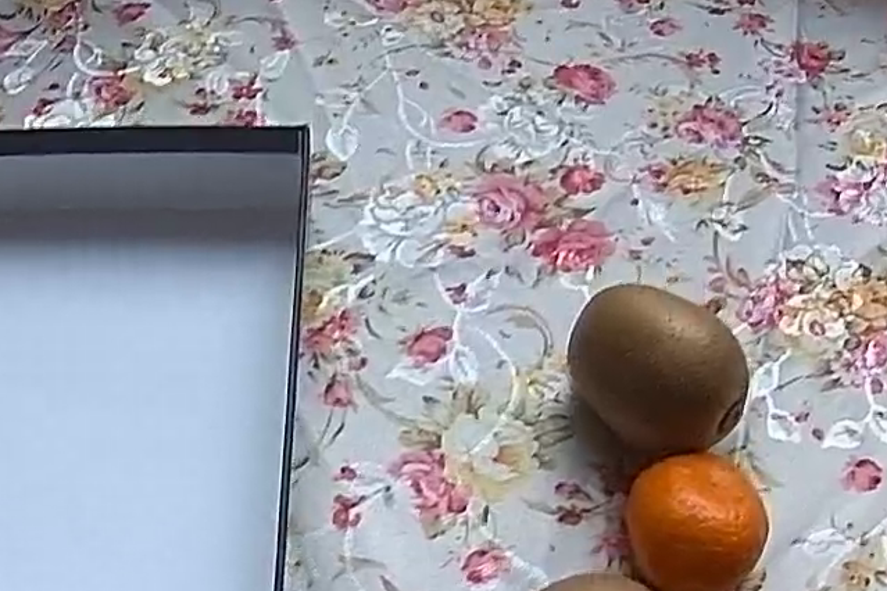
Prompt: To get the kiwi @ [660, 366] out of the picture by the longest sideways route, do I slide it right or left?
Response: left

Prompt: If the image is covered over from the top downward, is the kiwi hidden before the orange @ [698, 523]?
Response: yes

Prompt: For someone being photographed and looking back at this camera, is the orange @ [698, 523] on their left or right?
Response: left

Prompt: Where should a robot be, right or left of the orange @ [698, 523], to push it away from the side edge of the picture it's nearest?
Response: right

